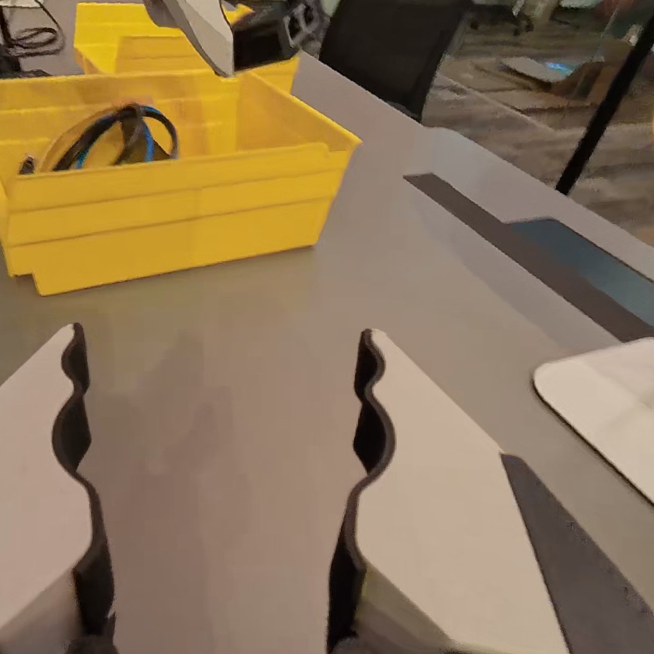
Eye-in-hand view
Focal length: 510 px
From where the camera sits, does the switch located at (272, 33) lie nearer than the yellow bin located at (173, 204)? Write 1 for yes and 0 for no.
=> 1
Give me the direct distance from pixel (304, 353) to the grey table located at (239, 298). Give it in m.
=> 0.082 metres
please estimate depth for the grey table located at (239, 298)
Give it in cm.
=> 43.3 centimetres
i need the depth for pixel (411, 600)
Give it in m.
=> 0.066 metres
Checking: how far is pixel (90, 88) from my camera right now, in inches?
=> 19.3 inches
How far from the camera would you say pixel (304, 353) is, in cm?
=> 39.5 centimetres
